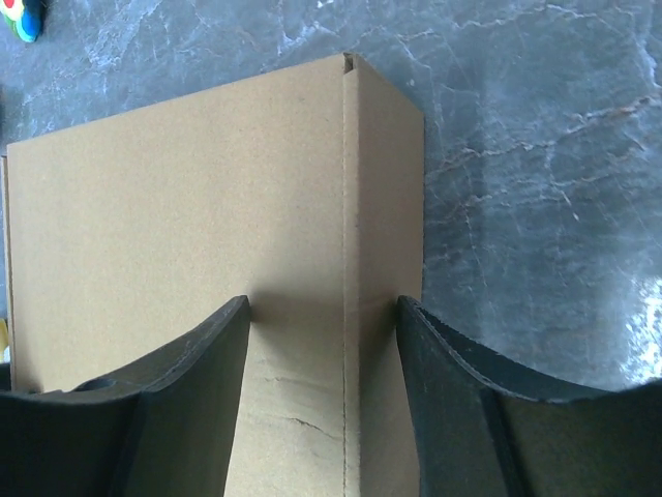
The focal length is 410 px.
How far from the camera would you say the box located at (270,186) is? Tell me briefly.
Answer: The box located at (270,186) sits 13.7 centimeters from the camera.
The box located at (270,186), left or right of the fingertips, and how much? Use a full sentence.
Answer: Compared with the fingertips, the box located at (270,186) sits off to the side by 1.8 centimeters left.
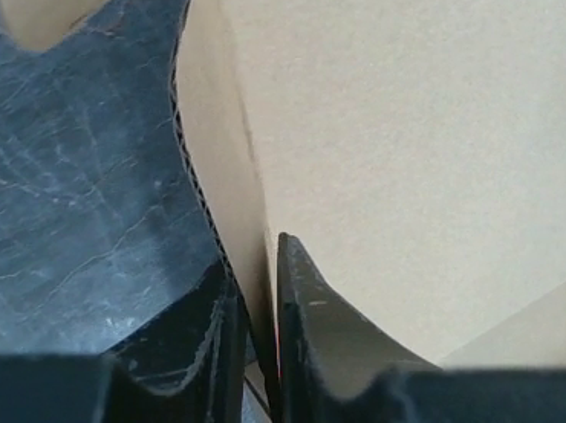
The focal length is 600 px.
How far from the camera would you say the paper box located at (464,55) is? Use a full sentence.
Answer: The paper box located at (464,55) sits 22.1 centimeters from the camera.
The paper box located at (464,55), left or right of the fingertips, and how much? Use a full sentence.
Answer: Compared with the fingertips, the paper box located at (464,55) sits off to the side by 7.5 centimeters right.
